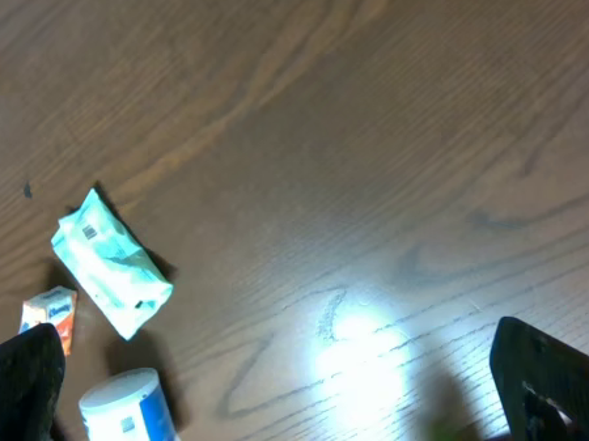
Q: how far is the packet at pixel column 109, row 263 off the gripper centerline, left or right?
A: Left by 15.7 cm.
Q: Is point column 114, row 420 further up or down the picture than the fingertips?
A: Down.
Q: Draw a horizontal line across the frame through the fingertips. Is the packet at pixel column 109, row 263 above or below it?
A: Above.
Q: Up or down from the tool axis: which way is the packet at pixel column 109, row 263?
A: Down.
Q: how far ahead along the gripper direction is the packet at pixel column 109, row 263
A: 27.6 cm.
